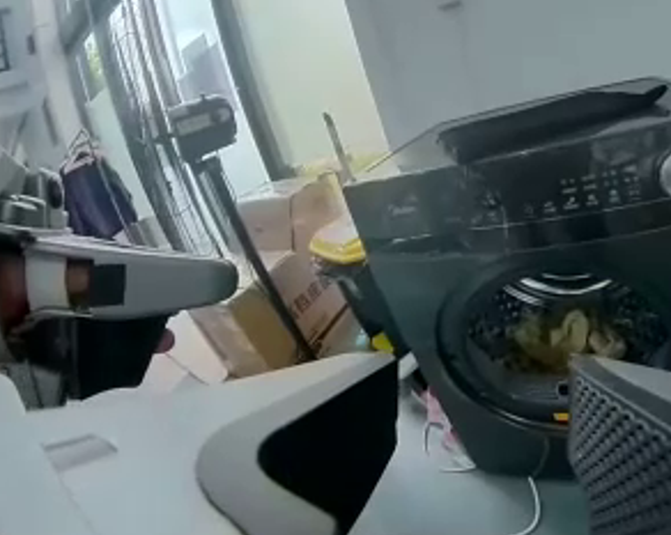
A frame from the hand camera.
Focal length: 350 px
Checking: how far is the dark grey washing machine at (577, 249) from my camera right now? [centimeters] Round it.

Maybe 37 centimeters.

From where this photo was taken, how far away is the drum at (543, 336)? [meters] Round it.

About 0.68 meters from the camera.

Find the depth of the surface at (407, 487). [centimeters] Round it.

Looks like 97 centimeters.

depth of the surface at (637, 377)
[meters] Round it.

About 0.07 meters.

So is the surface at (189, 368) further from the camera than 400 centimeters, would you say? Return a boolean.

false

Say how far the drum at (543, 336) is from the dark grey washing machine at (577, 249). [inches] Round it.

Around 15 inches.

